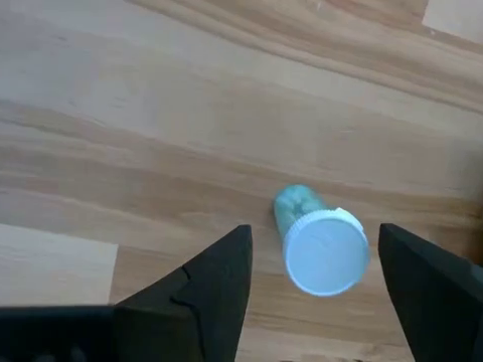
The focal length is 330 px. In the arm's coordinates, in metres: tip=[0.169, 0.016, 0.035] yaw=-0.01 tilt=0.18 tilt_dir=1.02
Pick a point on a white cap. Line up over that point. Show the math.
White cap: pixel (324, 251)
Spot straight below the gripper: (322, 237)
Error right in the picture ≈ -0.001 m
Error up in the picture ≈ 0.000 m
Picture right, in the arm's axes = (cos(yaw), sin(yaw)) = (cos(-0.01), sin(-0.01)) = (1.000, -0.010)
Picture up, in the arm's axes = (-sin(yaw), cos(yaw)) = (0.010, 1.000)
Move = error right * picture right + error up * picture up = -0.001 * (1.000, -0.010) + 0.000 * (0.010, 1.000) = (-0.001, 0.000) m
Goal = tip + move = (0.169, 0.016) + (-0.001, 0.000) = (0.168, 0.016) m
Distance to move = sqrt((-0.001)^2 + 0.000^2) = 0.001 m
Lined up already (within 0.02 m)? 0.001 < 0.02, so yes
